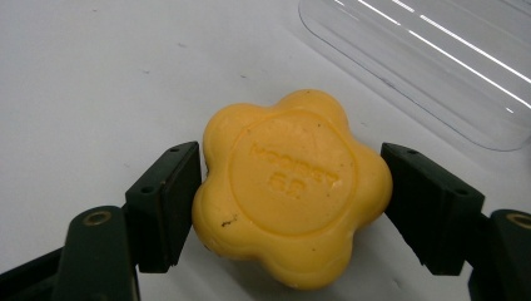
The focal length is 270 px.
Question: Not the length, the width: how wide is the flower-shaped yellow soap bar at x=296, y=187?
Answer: 5.0 centimeters.

